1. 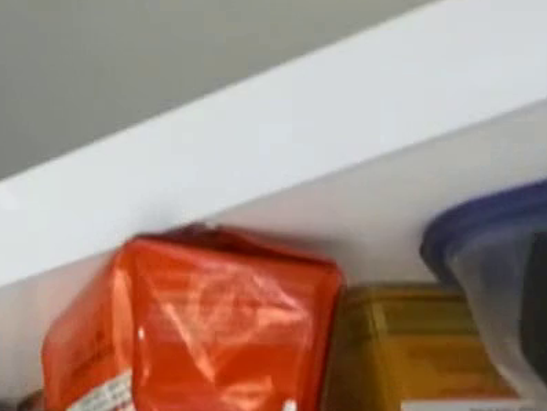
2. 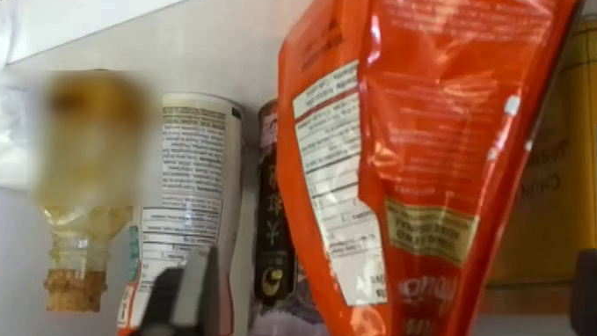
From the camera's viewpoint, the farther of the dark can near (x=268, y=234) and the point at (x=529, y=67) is the dark can near (x=268, y=234).
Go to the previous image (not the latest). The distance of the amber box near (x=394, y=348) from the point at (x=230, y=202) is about 3.3 inches.
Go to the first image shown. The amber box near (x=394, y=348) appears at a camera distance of 13.8 inches.
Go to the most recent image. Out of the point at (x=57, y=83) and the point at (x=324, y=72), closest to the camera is the point at (x=324, y=72).
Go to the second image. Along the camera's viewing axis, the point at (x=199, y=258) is 5.7 inches out.
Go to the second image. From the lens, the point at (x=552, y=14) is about 7.1 inches away.
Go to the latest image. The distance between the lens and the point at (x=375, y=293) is 7.2 inches.
